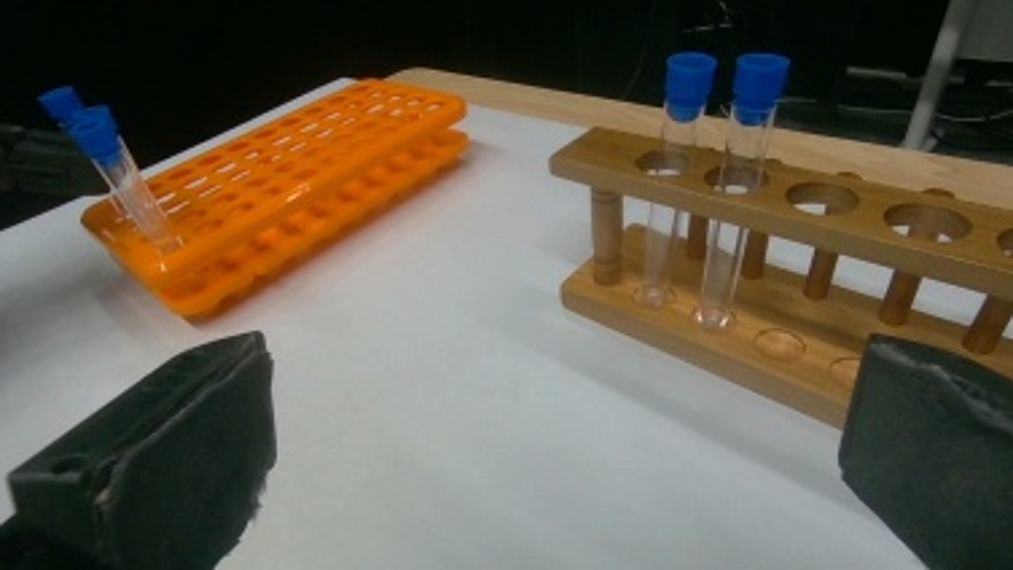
> In photo terms, if a rope tied to the orange rack at [261, 200] is pulled rightwards, does the orange rack at [261, 200] move away from the centre or toward the centre?
toward the centre
> Would the horizontal pixel coordinate of the centre be larger than that of the blue cap at [689, 65]?
no
> If x were measured rightward from the left edge, which of the orange rack at [261, 200] and the image centre would have the higher x, the object or the centre?
the centre
